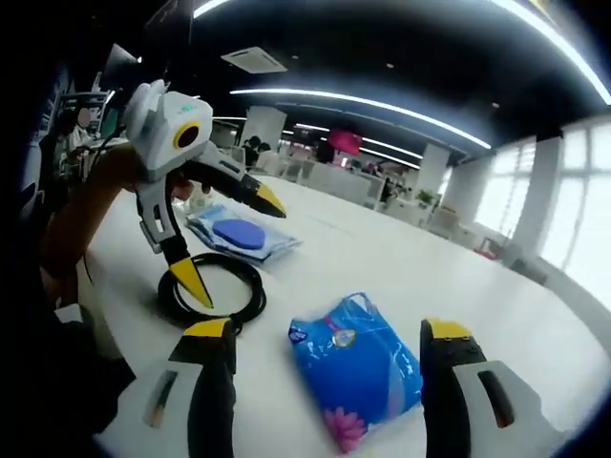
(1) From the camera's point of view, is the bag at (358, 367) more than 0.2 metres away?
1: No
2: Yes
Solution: 1
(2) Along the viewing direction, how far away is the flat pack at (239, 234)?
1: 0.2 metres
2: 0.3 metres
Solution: 2
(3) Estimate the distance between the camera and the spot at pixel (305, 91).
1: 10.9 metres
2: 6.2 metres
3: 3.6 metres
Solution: 3
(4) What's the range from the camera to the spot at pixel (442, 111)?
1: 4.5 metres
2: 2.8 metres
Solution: 2
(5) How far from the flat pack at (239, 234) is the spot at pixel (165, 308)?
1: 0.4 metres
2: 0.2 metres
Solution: 2
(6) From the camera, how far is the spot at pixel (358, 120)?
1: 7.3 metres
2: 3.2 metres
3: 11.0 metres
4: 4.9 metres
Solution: 4
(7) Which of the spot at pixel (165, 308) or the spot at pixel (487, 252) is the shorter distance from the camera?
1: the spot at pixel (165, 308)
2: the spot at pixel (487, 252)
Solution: 1
